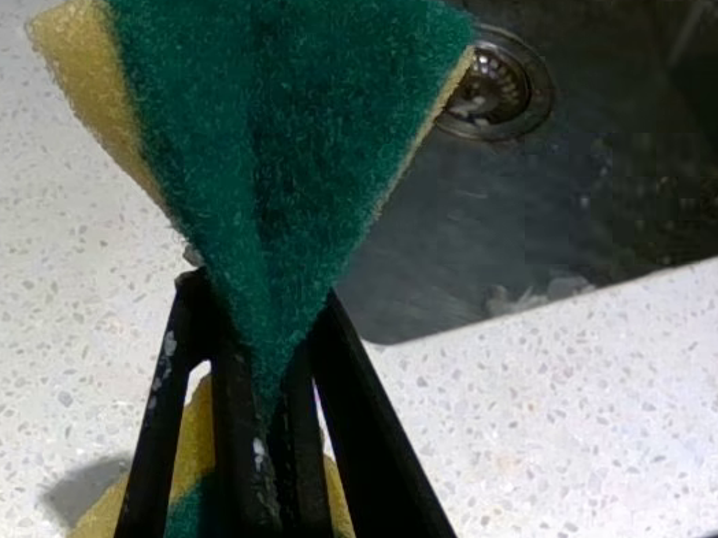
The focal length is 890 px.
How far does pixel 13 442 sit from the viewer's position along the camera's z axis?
0.890 ft

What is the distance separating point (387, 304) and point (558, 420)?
28.9 centimetres

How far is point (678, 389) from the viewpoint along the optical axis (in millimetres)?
331

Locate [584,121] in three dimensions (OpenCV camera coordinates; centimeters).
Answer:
(15.8, -10.6, 70.1)

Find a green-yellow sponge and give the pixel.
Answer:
[255, 114]

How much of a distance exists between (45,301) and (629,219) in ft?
1.510

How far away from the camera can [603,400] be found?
32.4 centimetres

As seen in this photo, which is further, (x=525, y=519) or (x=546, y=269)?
(x=546, y=269)

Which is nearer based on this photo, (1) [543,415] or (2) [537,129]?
(1) [543,415]

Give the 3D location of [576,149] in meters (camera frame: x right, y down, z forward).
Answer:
(0.149, -0.084, 0.686)

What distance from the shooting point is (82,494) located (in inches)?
10.54

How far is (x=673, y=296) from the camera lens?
1.154 ft

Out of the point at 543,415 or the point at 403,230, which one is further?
the point at 403,230

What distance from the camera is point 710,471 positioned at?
0.317 metres

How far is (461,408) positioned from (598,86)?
0.467m

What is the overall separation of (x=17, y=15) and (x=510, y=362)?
9.80 inches

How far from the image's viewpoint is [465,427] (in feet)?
1.010

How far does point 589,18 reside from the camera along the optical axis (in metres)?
0.755
